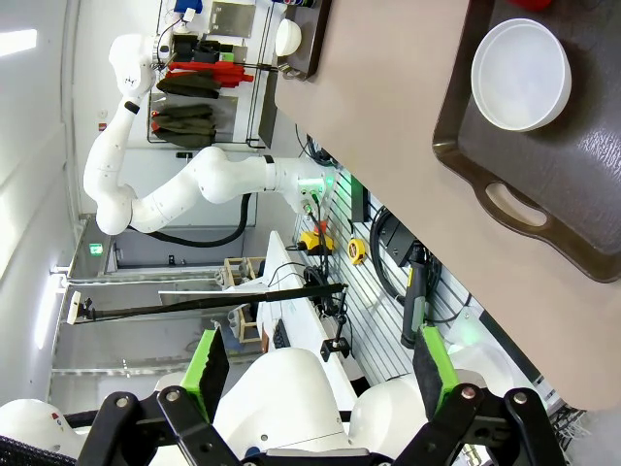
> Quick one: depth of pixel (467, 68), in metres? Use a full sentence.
The picture puts pixel (467, 68) at a depth of 0.37 m.
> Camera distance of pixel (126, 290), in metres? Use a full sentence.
The distance between the lens and pixel (126, 290) is 3.39 m.
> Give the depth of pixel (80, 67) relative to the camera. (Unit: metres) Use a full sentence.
From the viewpoint of this photo, pixel (80, 67) is 2.93 m away.
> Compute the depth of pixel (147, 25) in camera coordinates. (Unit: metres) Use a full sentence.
The camera sees pixel (147, 25) at a depth of 2.98 m.
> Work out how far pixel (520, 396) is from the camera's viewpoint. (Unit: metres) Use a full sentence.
In camera coordinates, pixel (520, 396) has a depth of 0.09 m.
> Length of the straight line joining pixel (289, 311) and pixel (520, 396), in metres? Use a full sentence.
The 3D distance between pixel (289, 311) and pixel (520, 396) comes to 1.19 m.
